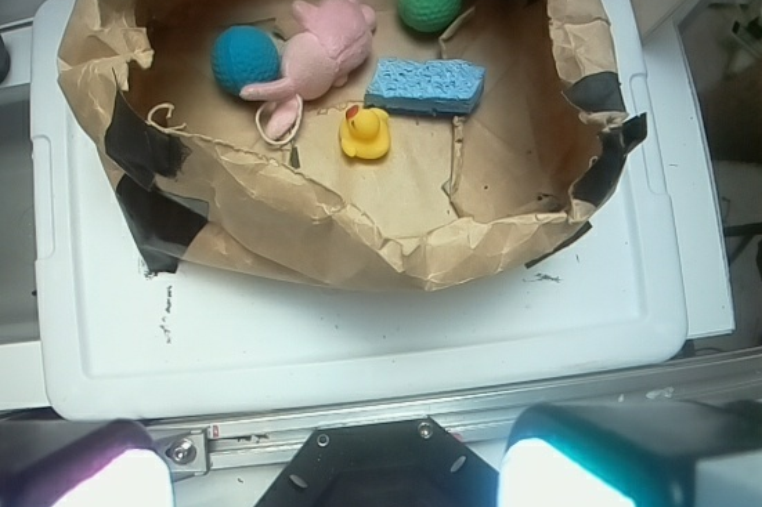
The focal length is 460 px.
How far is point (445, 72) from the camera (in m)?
0.269
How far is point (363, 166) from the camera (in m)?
0.287
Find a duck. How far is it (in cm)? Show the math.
Position in the image: (365, 138)
Endpoints: (365, 108), (365, 159)
Size in the image = 159 − 108 = 51 px
True size ≈ 3.0 cm
Depth = focal length × true size ÷ size in the image = 460 × 3.0 ÷ 51 = 27.1 cm
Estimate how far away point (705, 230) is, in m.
0.279
